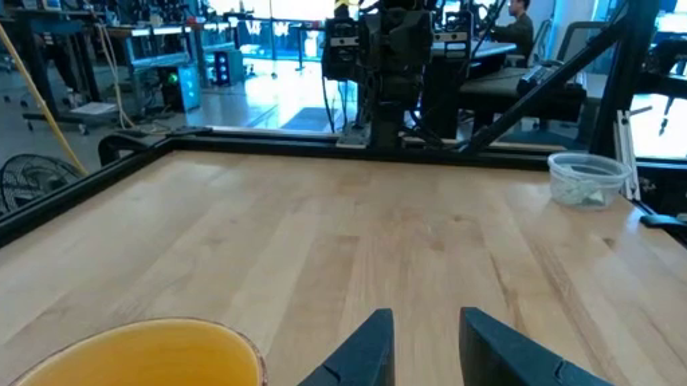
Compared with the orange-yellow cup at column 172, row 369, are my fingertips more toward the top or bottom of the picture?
top
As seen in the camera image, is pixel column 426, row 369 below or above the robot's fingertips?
below
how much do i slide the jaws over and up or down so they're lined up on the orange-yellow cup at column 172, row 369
0.096 meters left, 0.053 meters down
